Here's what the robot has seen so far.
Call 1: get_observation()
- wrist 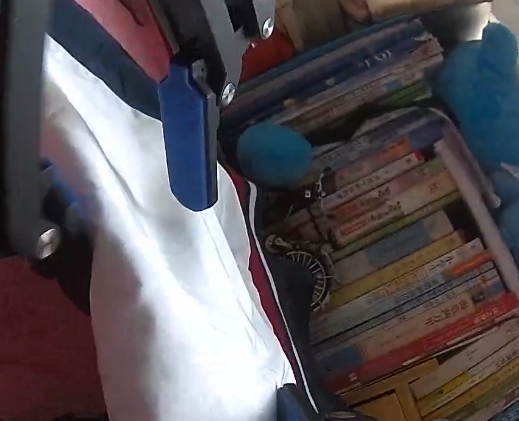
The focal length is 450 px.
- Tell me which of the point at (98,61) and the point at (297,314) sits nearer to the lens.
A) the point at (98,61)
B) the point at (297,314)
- A) the point at (98,61)
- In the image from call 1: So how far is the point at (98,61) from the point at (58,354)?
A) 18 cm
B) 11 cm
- A) 18 cm
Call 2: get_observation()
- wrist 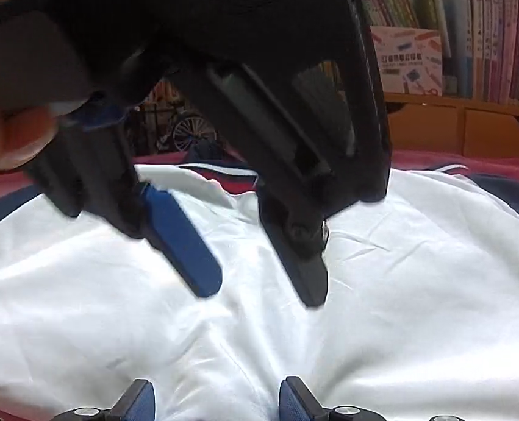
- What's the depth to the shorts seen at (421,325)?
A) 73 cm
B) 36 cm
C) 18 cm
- C) 18 cm
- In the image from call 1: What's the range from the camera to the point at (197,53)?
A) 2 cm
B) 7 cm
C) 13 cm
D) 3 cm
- C) 13 cm
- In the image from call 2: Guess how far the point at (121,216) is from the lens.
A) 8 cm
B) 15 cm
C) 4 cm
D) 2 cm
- B) 15 cm
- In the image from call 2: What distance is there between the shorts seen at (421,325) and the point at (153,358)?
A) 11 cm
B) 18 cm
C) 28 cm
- A) 11 cm
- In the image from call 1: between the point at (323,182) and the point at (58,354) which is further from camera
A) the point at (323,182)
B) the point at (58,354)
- A) the point at (323,182)
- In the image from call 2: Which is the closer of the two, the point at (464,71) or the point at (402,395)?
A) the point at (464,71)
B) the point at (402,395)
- B) the point at (402,395)
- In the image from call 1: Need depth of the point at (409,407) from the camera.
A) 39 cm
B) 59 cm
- A) 39 cm
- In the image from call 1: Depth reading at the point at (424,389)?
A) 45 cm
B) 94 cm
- A) 45 cm
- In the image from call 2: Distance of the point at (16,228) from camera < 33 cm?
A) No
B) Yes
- B) Yes
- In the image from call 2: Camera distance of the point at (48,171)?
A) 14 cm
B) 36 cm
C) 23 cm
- A) 14 cm
